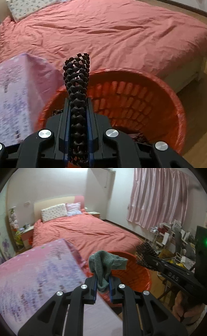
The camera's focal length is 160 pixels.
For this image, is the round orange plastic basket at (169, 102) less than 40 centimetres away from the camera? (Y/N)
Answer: Y
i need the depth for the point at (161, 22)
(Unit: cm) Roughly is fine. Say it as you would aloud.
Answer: ninety-seven centimetres
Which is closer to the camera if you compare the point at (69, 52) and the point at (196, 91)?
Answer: the point at (69, 52)
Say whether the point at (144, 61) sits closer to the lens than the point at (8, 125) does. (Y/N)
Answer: N
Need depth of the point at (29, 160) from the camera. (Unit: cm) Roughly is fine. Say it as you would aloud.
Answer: six centimetres
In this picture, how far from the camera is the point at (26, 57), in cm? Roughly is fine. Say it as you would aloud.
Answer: forty-seven centimetres
